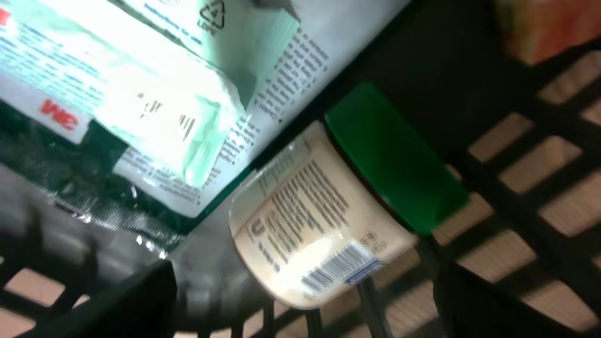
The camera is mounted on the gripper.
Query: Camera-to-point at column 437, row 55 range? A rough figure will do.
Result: Depth: 13 cm.
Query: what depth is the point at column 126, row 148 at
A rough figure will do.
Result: It's about 14 cm away.
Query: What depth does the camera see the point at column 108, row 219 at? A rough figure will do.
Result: About 17 cm.
